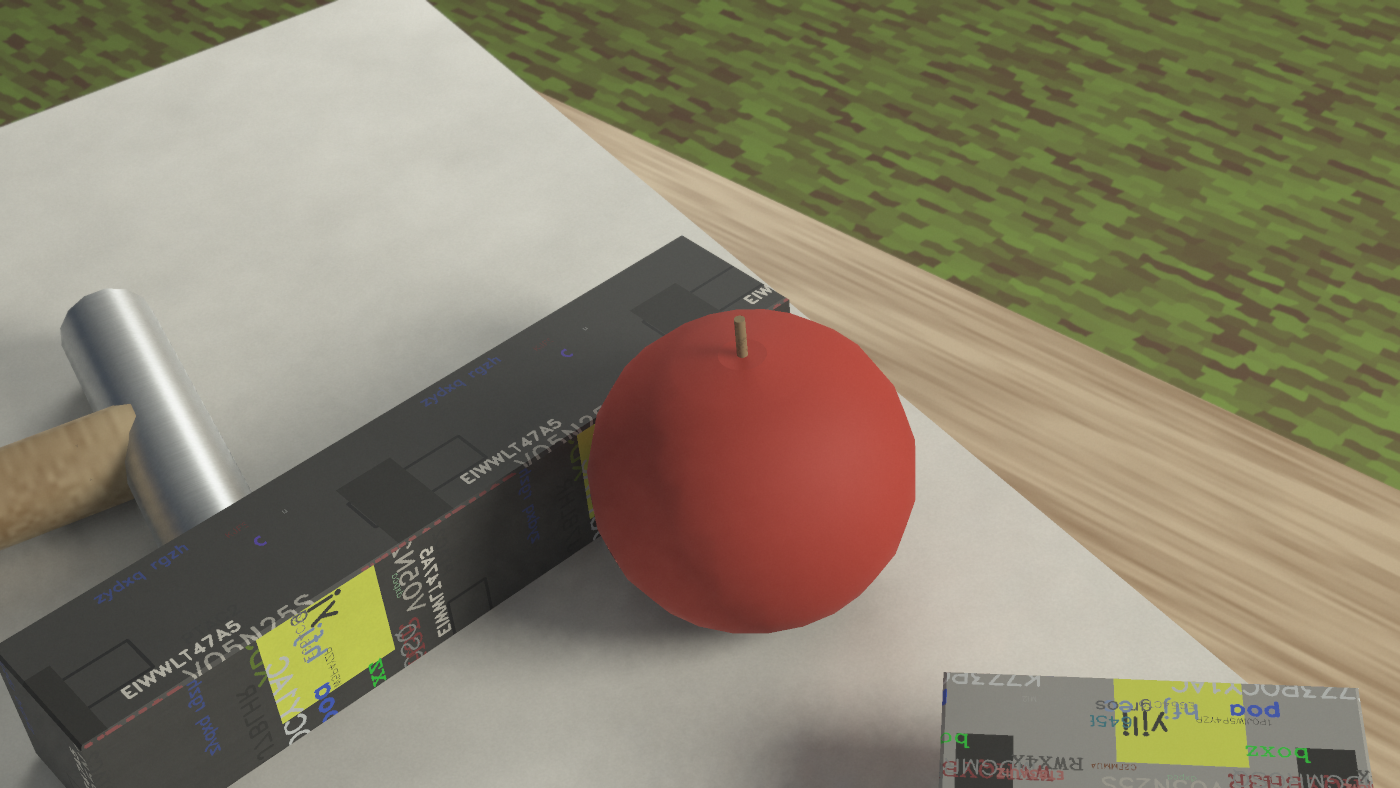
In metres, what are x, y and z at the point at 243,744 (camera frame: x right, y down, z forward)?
(-0.104, 0.080, 0.470)

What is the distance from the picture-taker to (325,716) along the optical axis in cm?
48.5

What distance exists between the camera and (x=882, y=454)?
1.520ft

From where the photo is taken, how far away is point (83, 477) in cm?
53.1

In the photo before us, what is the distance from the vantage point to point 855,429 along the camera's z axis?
0.46 meters

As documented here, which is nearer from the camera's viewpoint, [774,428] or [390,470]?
[774,428]

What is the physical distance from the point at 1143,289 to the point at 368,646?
1202 millimetres

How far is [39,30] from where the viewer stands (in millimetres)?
2046

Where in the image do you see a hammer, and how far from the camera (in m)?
[124,436], 0.535 m

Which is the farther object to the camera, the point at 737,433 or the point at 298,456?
the point at 298,456

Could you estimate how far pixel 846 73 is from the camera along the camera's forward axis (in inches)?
73.64

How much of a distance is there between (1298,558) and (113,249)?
1.199 feet

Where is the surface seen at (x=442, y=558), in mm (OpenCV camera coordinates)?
(-61, 39, 488)

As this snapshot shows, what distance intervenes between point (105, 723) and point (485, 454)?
0.11 metres

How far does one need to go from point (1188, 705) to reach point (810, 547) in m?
0.09

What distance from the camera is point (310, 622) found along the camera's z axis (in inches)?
18.39

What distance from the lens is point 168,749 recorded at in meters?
0.46

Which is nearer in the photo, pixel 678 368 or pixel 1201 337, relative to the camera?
pixel 678 368
